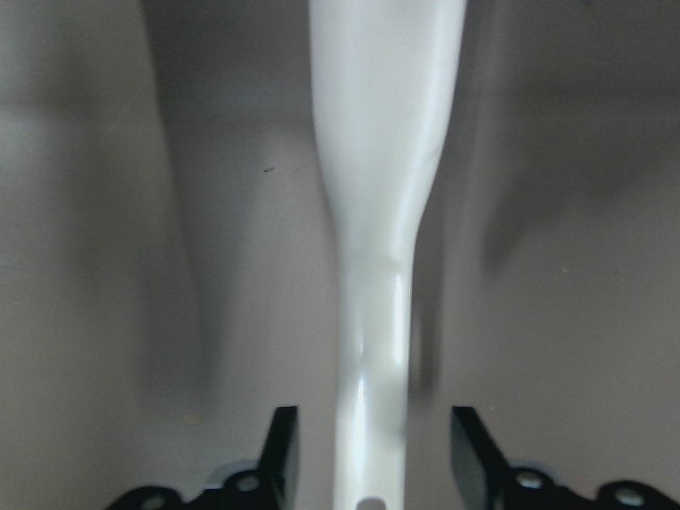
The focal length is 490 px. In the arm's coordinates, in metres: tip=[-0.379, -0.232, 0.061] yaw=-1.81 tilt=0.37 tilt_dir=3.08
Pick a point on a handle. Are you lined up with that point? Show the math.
Handle: at (371, 265)
Where the gripper would land: (378, 423)
Offset right in the picture ≈ -0.002 m
Offset up in the picture ≈ 0.053 m
Picture right, in the arm's axes = (cos(yaw), sin(yaw)) = (cos(-1.81), sin(-1.81)) = (-0.237, -0.972)
Picture up, in the arm's axes = (-sin(yaw), cos(yaw)) = (0.972, -0.237)
Move = offset right × picture right + offset up × picture up = -0.002 × (-0.237, -0.972) + 0.053 × (0.972, -0.237) = (0.052, -0.011) m
Goal = tip + move = (-0.379, -0.232) + (0.052, -0.011) = (-0.327, -0.243) m
Distance to move = √(0.052² + (-0.011)²) = 0.053 m
Lined up (within 0.02 m)? 0.053 ≥ 0.02, so no
